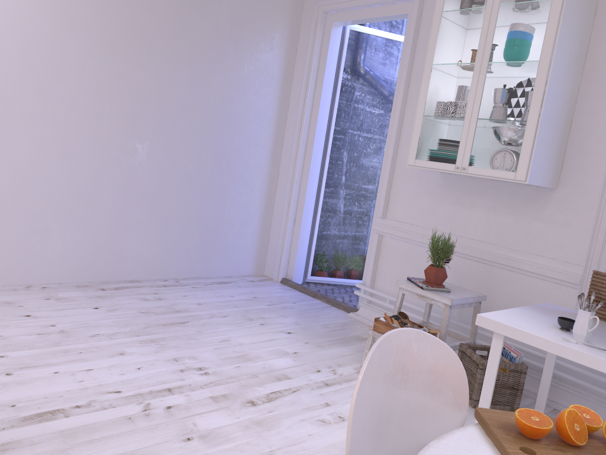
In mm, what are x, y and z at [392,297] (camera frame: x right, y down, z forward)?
(664, 522, 3910)

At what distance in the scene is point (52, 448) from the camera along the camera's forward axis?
1.94m

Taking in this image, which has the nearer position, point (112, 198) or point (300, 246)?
point (112, 198)

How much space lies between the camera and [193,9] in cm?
414

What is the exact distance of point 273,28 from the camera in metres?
4.66

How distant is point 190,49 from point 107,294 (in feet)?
6.61

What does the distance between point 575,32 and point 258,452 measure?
269 cm

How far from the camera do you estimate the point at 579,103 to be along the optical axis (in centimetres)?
303

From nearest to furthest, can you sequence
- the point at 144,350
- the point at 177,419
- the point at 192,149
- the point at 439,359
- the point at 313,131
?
the point at 439,359, the point at 177,419, the point at 144,350, the point at 192,149, the point at 313,131

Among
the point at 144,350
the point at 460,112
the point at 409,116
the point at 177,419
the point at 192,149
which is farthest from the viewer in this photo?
the point at 192,149

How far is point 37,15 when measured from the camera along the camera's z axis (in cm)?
344

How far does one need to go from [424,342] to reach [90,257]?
335 centimetres

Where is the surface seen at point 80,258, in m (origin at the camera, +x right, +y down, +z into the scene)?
(-1.68, 0.23, 3.95)

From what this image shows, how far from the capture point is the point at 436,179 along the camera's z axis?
373 centimetres

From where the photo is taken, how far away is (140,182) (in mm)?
4140

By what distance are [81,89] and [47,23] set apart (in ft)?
1.49

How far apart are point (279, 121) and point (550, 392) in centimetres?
316

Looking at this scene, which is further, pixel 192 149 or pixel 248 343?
pixel 192 149

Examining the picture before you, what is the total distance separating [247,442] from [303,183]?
2.98m

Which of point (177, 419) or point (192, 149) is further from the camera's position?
point (192, 149)

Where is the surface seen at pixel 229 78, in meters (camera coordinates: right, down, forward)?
(-0.63, -1.27, 4.48)

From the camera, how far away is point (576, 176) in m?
3.03

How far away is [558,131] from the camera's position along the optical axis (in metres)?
2.97
